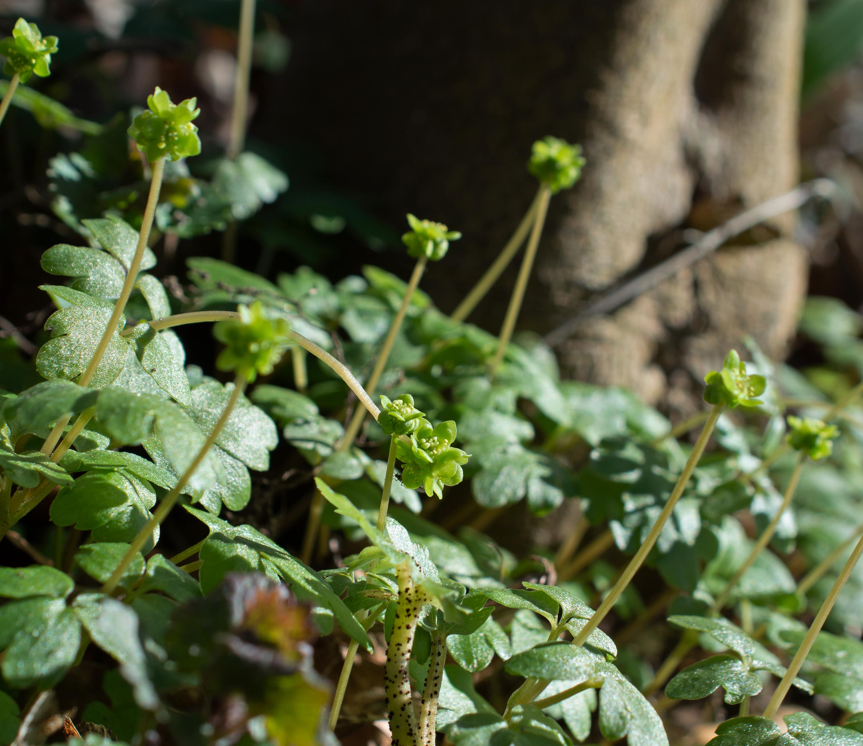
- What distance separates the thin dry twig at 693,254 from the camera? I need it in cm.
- 16.7 cm
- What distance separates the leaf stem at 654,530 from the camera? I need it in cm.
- 8.9 cm
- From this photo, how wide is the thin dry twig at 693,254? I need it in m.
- 0.003 m
